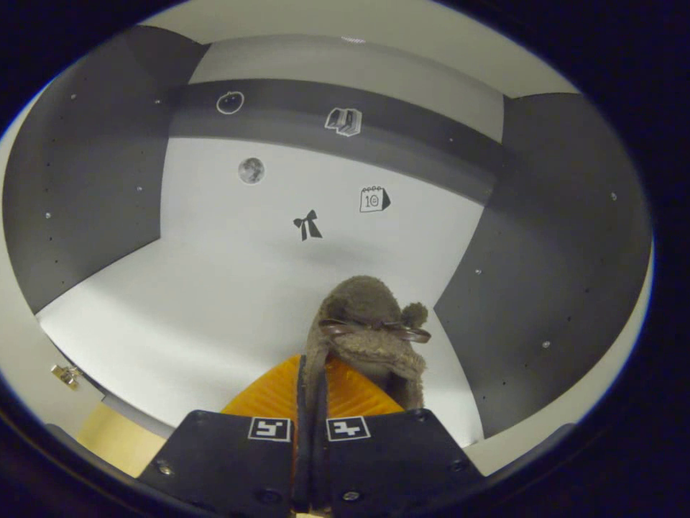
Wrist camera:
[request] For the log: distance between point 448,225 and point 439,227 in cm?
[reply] 1.4
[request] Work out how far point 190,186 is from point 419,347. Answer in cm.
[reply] 41.7
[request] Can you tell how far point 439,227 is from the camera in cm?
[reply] 30.8
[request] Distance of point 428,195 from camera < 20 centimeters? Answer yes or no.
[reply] no
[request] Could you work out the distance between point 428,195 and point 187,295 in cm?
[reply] 34.0
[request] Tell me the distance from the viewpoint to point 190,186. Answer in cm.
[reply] 27.5
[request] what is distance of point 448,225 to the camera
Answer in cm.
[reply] 30.6
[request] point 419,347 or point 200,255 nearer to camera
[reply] point 419,347
